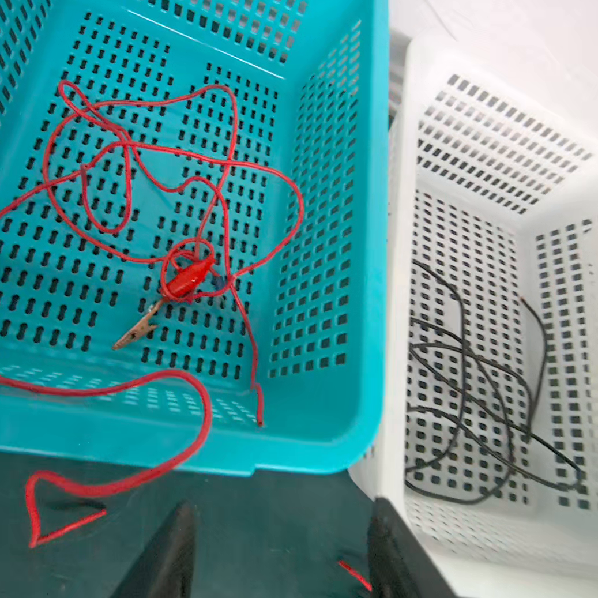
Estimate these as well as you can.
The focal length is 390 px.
> Is the red clip at (x=188, y=277) closer to the left or right edge of the photo?
left
> Looking through the wrist camera, on which side of the gripper would you find the red clip at (x=188, y=277): left or right?
left
